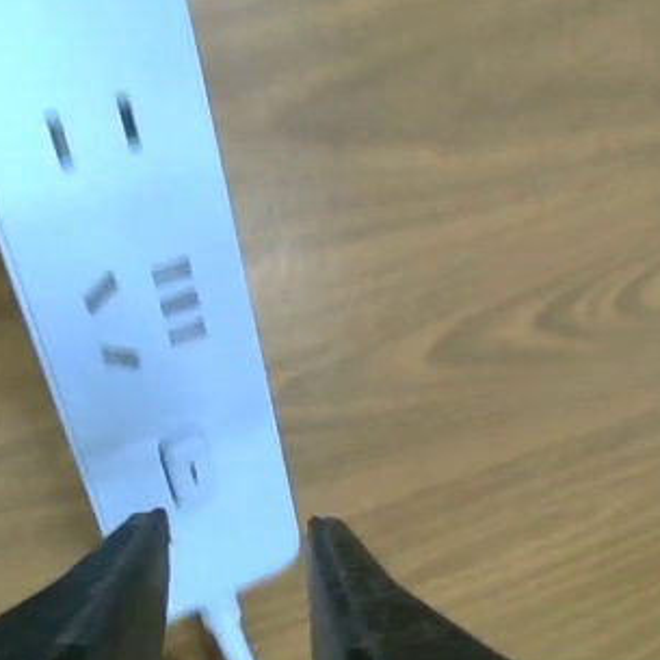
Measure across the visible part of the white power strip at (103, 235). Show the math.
True size ≈ 4.2 cm
Opposite edges: (9, 269), (225, 192)
Apparent size = √((225 - 9)² + (269 - 192)²) = 229 px
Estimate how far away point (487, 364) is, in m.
0.241
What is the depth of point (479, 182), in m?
0.215
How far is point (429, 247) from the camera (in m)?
0.217
